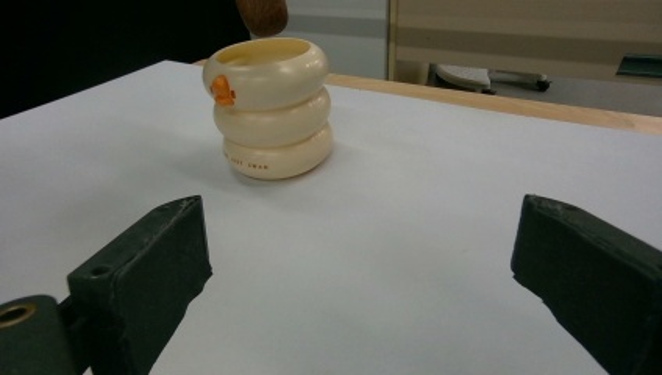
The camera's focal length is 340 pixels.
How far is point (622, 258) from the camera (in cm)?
6.3
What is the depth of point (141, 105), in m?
0.465
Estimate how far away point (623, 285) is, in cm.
6.2
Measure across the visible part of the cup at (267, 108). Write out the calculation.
Physical size ≈ 9.7 cm
Opposite edges: (213, 113), (330, 104)
Size in the image = √((330 − 213)² + (113 − 104)²) = 117 px
